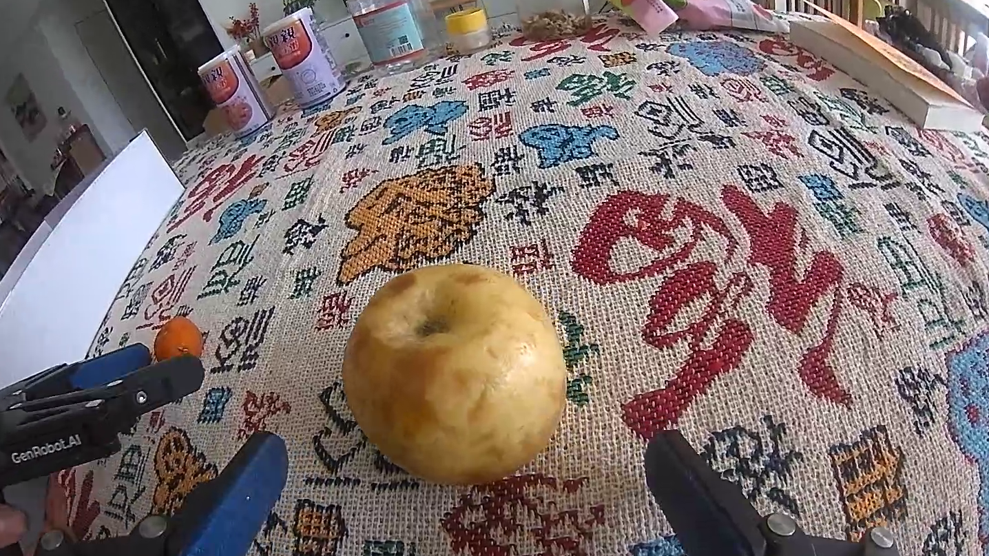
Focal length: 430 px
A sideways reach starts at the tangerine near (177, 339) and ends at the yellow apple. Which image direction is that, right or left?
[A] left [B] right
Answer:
B
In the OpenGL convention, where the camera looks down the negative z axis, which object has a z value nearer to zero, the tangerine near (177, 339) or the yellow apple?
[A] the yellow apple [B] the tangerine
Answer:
A
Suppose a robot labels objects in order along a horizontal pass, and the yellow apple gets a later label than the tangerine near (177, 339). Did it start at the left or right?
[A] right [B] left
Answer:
B
